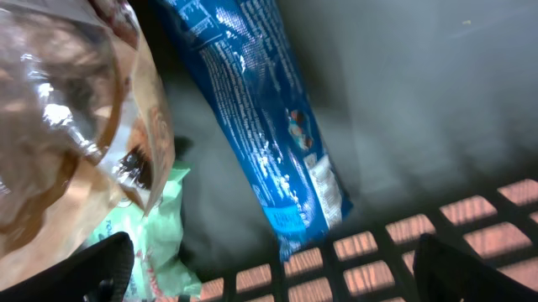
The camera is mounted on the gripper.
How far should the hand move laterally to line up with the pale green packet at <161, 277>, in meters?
Left by 0.069 m.

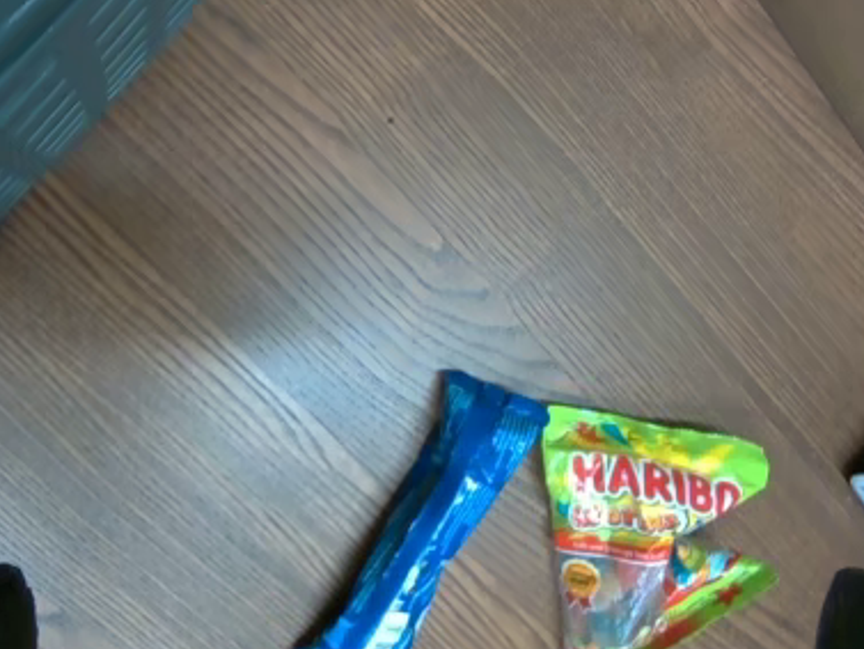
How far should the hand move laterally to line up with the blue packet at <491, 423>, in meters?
Right by 0.039 m.

